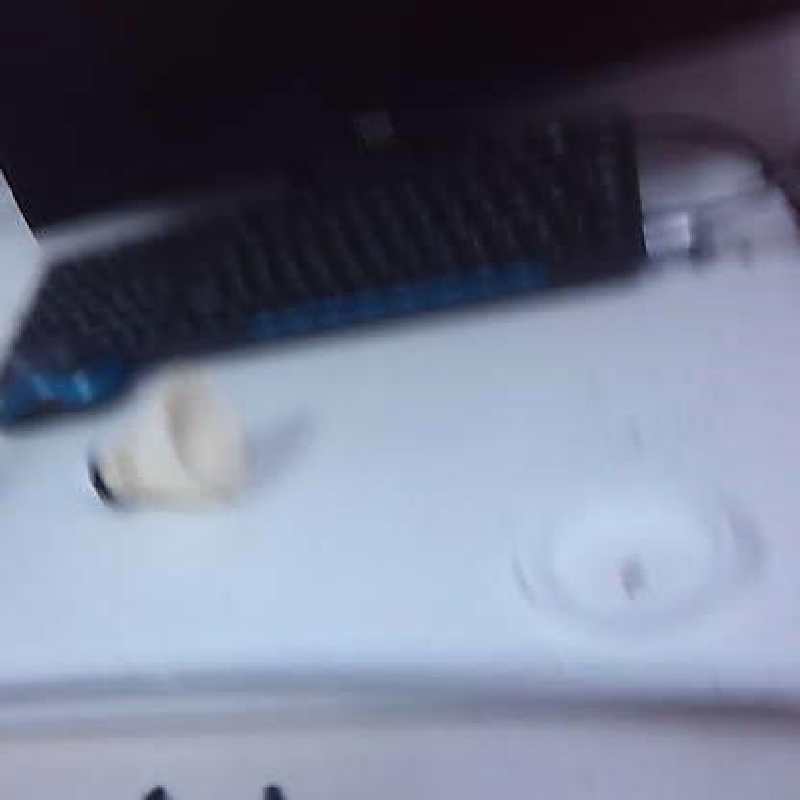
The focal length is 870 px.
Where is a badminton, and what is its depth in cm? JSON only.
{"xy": [172, 449], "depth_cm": 40.2}
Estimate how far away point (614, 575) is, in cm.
29.5
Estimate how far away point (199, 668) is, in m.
0.34
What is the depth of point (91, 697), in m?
0.36
